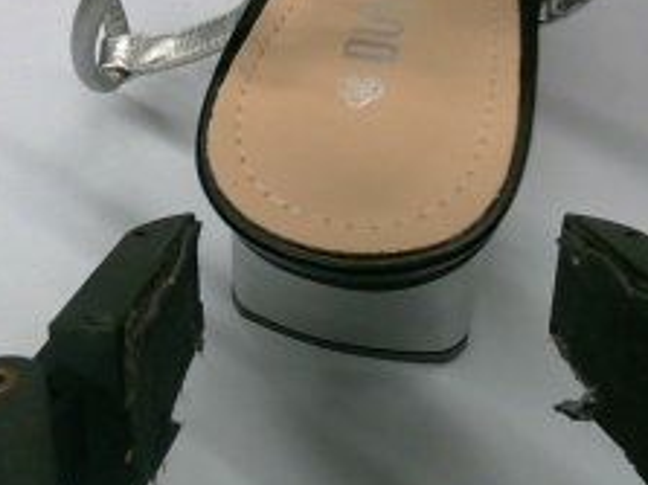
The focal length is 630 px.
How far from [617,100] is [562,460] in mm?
95

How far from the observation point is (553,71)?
0.559ft

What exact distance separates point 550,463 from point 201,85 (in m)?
0.12

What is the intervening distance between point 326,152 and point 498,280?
0.06 meters

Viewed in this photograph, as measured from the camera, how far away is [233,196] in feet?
0.31

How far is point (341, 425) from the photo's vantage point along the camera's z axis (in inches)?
5.05

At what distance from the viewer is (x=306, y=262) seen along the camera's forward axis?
3.58 inches

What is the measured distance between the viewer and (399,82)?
0.10 metres

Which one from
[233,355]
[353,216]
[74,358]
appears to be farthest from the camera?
[233,355]

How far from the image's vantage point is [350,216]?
9.2cm

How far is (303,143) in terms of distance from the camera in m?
0.10

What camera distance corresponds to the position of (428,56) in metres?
0.11

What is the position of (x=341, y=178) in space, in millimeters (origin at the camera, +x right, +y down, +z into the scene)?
(3, -10, 96)

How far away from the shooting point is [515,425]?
0.13m

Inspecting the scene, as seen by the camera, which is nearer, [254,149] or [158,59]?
[254,149]

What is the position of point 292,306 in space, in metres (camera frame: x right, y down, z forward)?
(-0.007, 0.013, 0.131)

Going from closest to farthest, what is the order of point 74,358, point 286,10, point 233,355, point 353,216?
point 74,358, point 353,216, point 286,10, point 233,355

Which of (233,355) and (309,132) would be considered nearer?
(309,132)

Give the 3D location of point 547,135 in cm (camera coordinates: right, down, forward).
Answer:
(5.7, -2.8, 16.1)

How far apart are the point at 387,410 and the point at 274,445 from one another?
0.078 ft

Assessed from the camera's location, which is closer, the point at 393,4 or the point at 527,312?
the point at 393,4

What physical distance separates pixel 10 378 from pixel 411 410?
85 mm
